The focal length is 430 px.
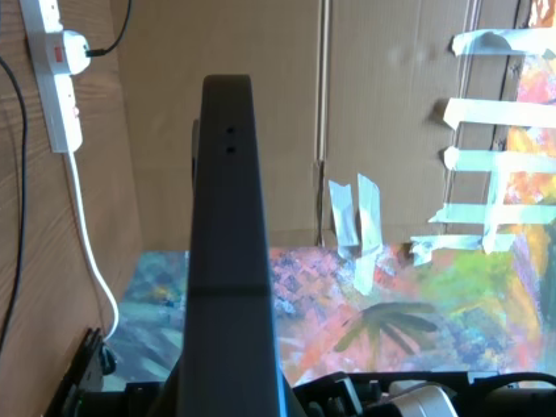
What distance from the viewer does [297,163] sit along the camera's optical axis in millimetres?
1005

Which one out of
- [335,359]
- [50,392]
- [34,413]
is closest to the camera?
[34,413]

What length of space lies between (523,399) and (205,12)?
850mm

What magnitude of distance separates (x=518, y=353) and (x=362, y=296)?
1.724 feet

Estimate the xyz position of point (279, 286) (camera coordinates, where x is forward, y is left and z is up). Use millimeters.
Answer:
(1140, 0, -206)

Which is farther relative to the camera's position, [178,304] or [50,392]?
[178,304]

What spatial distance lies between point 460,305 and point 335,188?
51.5cm

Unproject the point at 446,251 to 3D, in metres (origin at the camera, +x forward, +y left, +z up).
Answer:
(1.149, -0.430, -0.112)

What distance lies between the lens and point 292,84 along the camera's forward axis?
937 mm

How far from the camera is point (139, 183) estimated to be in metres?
0.983

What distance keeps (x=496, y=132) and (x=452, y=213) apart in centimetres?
21.2

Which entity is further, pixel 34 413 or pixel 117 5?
pixel 117 5

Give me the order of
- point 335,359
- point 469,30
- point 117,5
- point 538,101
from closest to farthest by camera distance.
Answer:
1. point 117,5
2. point 469,30
3. point 538,101
4. point 335,359

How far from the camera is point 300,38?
905 millimetres

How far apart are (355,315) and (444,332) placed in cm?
27.0

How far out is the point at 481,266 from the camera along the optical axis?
1.179m

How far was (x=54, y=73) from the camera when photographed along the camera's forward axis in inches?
19.36

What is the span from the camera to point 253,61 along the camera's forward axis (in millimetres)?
910

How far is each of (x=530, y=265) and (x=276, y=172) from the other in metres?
0.731

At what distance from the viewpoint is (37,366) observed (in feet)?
1.557

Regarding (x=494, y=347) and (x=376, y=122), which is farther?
(x=494, y=347)

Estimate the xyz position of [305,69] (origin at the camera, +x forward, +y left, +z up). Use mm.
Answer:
(928, -56, 298)

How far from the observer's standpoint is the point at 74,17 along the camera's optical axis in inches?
24.83
